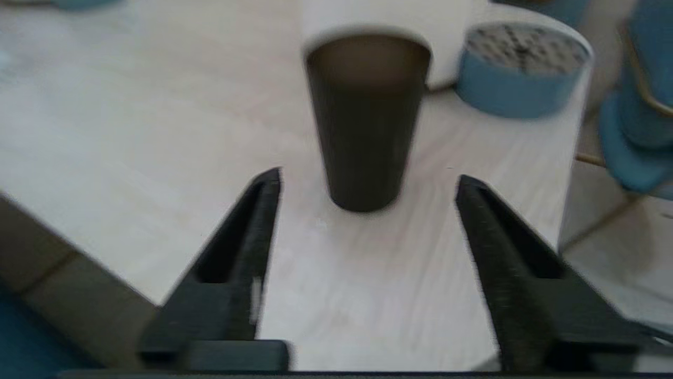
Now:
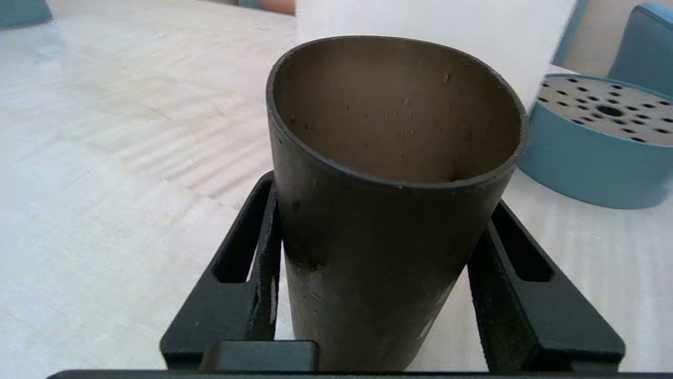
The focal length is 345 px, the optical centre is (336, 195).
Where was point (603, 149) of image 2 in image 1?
[505, 76]
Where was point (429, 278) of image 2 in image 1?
on the gripper
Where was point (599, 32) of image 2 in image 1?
out of view
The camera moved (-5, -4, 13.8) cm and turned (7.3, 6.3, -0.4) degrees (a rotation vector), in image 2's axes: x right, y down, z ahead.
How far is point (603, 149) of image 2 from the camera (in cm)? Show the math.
Same point in image 1: (505, 76)
Lens distortion: small
Without the rotation = (505, 76) rotated by (-7.3, -6.3, 0.4) degrees = (456, 128)
Parallax in x = 456 - 603 = -147 px
Pixels from centre = 456 - 336 = 120 px
Depth = (focal length * move right - pixels from centre * move ahead) / parallax = (345 * (-5) - 120 * 13.8) / (-147) = (-1725 - 1656) / (-147) = -3381 / (-147) = 23.0 cm
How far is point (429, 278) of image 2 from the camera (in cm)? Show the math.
Same point in image 1: it moves with the camera, so can't triangulate
Depth by eye ≈ 9.7 cm
